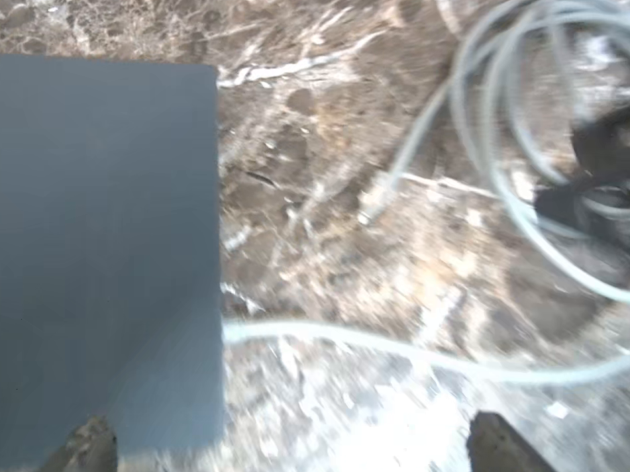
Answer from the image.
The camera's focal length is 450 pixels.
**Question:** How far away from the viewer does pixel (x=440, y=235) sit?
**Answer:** Roughly 256 millimetres.

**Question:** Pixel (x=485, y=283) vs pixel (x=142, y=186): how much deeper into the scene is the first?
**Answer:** Roughly 67 millimetres.

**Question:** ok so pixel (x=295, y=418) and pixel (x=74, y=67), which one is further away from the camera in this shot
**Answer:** Pixel (x=295, y=418).

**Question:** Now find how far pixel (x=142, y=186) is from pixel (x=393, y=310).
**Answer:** Roughly 139 millimetres.

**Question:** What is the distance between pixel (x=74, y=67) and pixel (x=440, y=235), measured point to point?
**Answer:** Roughly 203 millimetres.

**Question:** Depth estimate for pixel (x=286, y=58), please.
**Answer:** Roughly 247 millimetres.

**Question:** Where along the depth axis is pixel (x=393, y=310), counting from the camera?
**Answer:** Roughly 242 millimetres.

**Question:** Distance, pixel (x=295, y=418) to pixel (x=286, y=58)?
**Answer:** Roughly 177 millimetres.

